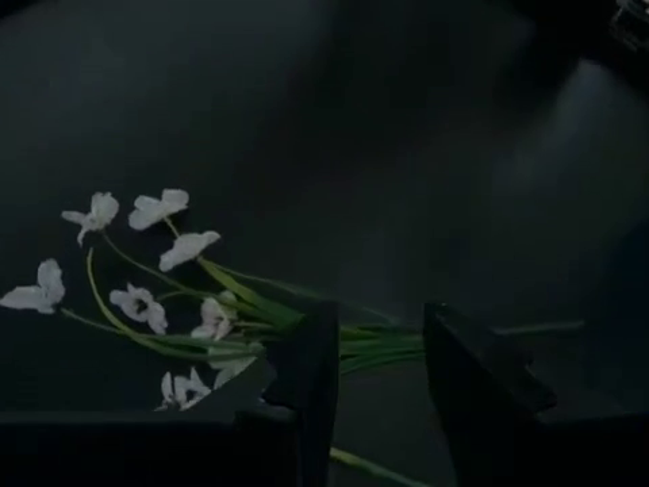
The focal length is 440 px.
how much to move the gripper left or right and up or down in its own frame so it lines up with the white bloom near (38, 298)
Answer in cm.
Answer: 18.9 to the left and 5.9 down
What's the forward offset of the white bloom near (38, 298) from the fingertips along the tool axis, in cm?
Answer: 13.1
